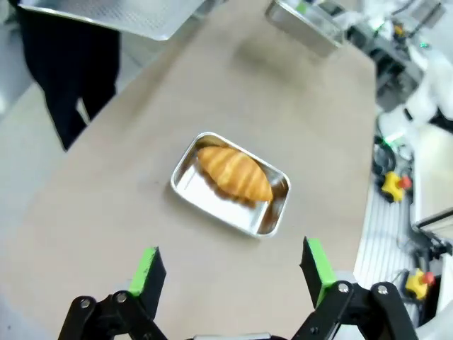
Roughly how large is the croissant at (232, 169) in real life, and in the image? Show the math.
Real span ~ 13.1 cm
Edges: (209, 146), (263, 200)
Span in the image = sqrt((263 - 209)**2 + (200 - 146)**2) = 76 px
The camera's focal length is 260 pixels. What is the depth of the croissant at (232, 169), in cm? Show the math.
Distance = focal length * real span / span in the image = 260 * 13.1 / 76 = 44.8 cm
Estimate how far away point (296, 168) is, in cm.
52.7
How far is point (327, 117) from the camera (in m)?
0.624
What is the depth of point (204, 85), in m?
0.543
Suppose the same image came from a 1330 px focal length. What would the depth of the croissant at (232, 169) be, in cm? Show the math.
Distance = focal length * real span / span in the image = 1330 * 13.1 / 76 = 229.2 cm
